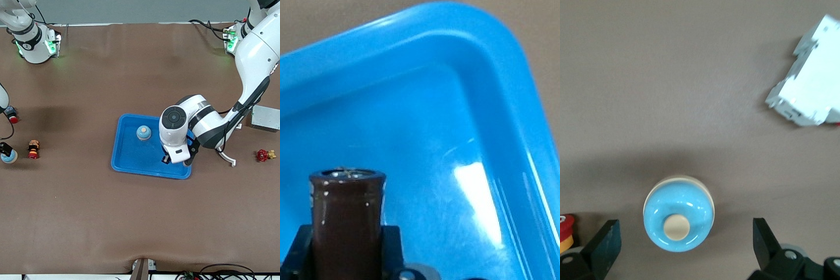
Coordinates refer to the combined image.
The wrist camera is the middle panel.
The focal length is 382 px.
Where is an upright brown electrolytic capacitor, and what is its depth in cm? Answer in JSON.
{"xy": [348, 255], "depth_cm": 13.0}
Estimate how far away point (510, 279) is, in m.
0.192
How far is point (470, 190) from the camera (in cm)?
18.8
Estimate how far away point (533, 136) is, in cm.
15.6
